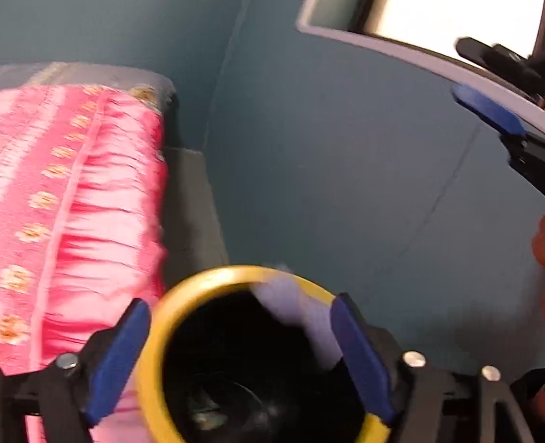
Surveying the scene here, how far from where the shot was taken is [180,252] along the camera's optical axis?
106.9cm

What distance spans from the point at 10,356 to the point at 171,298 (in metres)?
0.20

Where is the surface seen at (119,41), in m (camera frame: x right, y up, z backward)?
(-0.782, 0.969, -1.193)

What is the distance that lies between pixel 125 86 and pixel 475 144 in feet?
3.95

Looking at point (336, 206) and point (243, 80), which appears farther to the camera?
point (243, 80)

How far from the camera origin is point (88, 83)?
937mm

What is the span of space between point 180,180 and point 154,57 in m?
0.71

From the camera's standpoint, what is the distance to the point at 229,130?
1286 mm

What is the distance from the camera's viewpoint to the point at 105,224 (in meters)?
0.41

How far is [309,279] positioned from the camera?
63.5cm

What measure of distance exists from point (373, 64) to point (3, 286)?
2.290 ft

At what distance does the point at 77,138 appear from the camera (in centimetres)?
55.7

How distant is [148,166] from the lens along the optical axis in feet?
1.89

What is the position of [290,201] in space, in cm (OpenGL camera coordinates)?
(4.7, 4.9, -74.1)

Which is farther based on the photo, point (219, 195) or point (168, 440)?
point (219, 195)

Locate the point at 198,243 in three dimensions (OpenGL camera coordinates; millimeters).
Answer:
(-290, -86, -1141)

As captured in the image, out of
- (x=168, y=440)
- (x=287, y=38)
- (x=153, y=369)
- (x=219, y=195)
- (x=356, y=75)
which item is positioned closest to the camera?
(x=168, y=440)

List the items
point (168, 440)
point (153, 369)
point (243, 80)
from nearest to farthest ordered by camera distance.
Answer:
1. point (168, 440)
2. point (153, 369)
3. point (243, 80)

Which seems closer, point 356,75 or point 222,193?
point 356,75

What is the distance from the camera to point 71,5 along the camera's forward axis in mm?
953

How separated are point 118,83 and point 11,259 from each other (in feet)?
3.31

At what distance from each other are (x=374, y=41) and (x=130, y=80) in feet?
3.54

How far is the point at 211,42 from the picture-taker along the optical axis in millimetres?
1374
